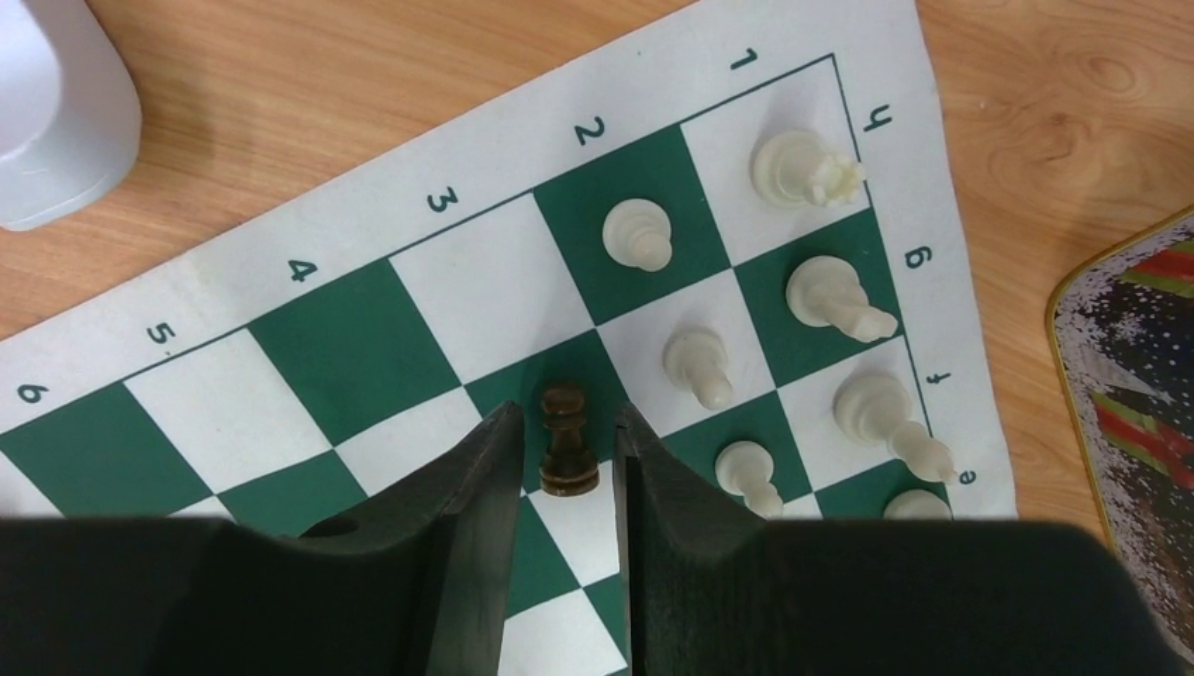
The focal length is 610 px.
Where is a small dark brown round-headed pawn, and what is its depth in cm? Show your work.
Position in the image: (569, 478)
Edge pixels: (558, 386), (571, 494)
Size in the image = √((571 − 558)² + (494 − 386)²) = 109 px
Real size ≈ 2.8 cm
Depth = focal length × real size / size in the image = 610 × 2.8 / 109 = 15.7 cm
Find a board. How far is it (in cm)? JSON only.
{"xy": [242, 390], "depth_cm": 15.1}
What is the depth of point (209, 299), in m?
0.142
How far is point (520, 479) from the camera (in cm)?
13.9
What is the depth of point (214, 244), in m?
0.138
